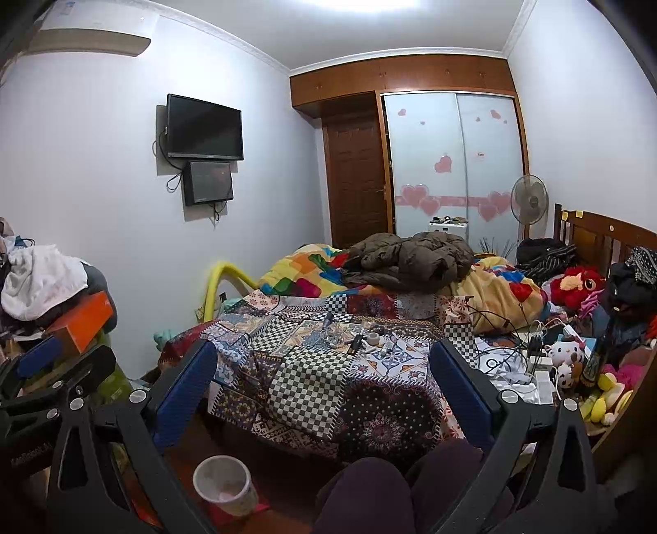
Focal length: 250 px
(1) How far from the camera would you say the point at (311,123) is in m? Answer in JSON.
Solution: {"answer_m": 3.02}
(2) From where the camera sits, does the point at (208,171) lie nearer than the point at (414,75)? Answer in JSON.
Solution: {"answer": true}
(3) Where along the depth axis is the point at (487,252), counting from the camera in m? Answer in JSON.
Solution: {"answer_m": 2.23}
(4) How far is the point at (405,449) from me, looking through this camera in m? Answer in JSON.
Solution: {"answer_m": 0.47}
(5) Please report the distance between the lens and the point at (439,113). Report lengths in m. Answer in JSON.
Solution: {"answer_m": 2.01}
(6) I need to know: is the point at (318,376) over 1 m from the camera? Answer in JSON.
Solution: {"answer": false}
(7) If I drew a straight line from the point at (439,113) to the point at (318,376), how long would it be in m? Answer in JSON.
Solution: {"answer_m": 2.64}
